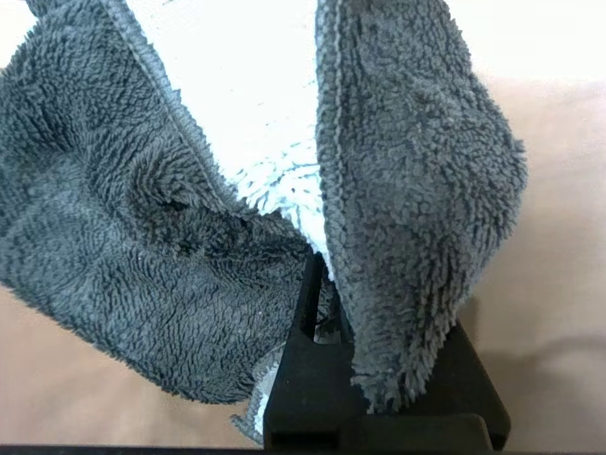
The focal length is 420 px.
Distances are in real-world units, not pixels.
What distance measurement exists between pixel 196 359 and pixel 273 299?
30 mm

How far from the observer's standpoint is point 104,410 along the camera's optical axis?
0.178 m

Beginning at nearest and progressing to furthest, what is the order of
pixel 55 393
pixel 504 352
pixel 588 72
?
pixel 588 72 → pixel 504 352 → pixel 55 393

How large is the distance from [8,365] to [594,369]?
0.743 feet

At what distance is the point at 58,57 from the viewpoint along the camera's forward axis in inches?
4.58

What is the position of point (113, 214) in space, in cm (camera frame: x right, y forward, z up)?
(-5.7, 13.0, 0.4)

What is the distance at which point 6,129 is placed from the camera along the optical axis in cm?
12.0

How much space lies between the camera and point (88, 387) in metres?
0.175

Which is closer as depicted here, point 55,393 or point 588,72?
point 588,72

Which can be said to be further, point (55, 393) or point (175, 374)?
point (55, 393)

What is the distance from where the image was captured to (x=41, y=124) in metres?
0.122

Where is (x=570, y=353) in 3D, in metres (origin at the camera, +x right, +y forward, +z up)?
(0.093, 0.139, -0.044)

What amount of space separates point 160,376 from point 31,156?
0.075m

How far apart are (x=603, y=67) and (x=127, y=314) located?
0.160 meters

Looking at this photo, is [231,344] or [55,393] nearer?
[231,344]

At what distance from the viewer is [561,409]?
0.145 m

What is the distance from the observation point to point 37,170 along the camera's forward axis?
128 mm

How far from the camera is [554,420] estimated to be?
147mm

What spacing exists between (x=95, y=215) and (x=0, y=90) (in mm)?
41

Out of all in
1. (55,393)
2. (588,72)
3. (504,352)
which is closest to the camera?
(588,72)

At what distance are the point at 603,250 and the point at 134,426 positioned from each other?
0.190m

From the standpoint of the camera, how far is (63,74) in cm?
11.7

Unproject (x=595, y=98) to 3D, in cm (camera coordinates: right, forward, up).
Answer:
(8.6, 11.7, 3.8)
